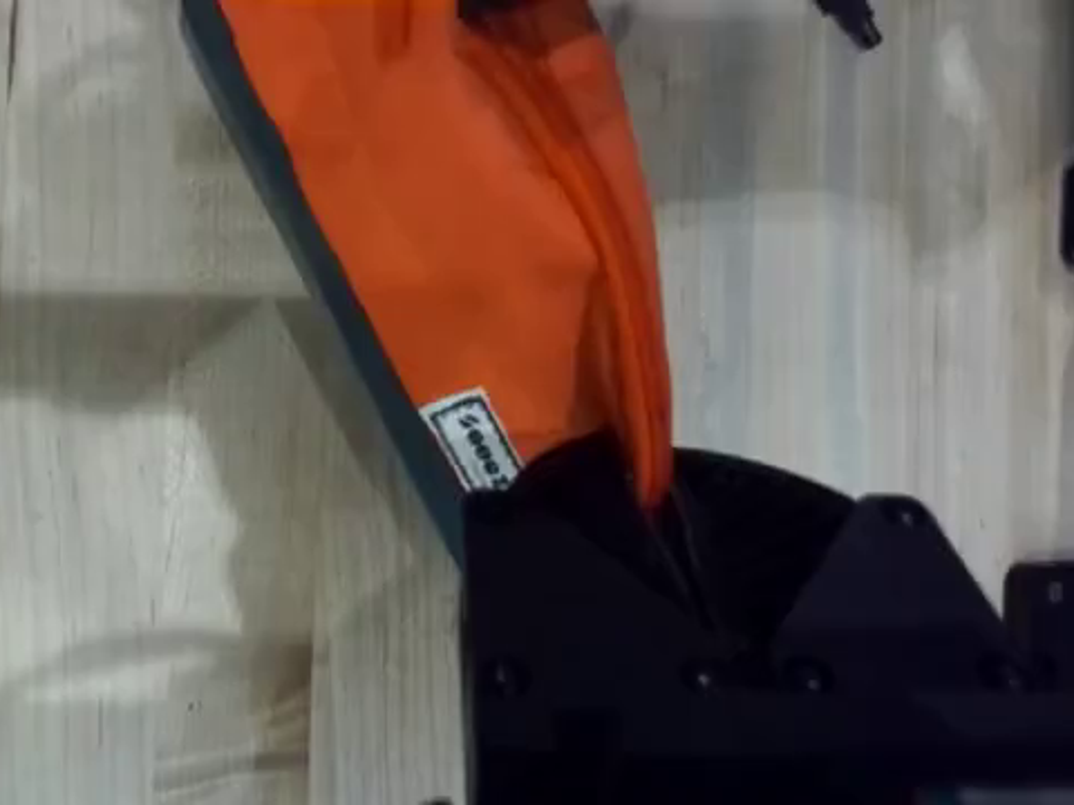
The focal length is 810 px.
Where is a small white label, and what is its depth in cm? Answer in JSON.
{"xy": [470, 439], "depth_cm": 20.3}
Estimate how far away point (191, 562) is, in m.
0.24
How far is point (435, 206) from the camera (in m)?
0.20
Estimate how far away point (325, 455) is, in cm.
25.7
